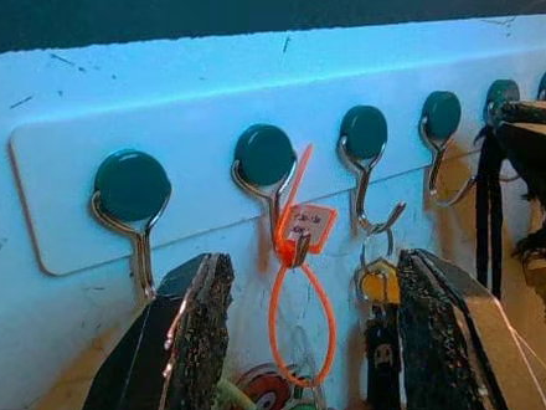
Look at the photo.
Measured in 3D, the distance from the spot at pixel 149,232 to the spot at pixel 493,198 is 13 cm.
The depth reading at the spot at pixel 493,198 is 19 cm.
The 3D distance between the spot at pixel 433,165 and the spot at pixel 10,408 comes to 14 cm.
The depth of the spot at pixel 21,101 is 9 cm.
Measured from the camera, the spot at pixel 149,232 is 11 cm away.
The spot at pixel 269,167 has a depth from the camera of 12 cm.
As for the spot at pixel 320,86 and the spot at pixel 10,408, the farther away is the spot at pixel 320,86.
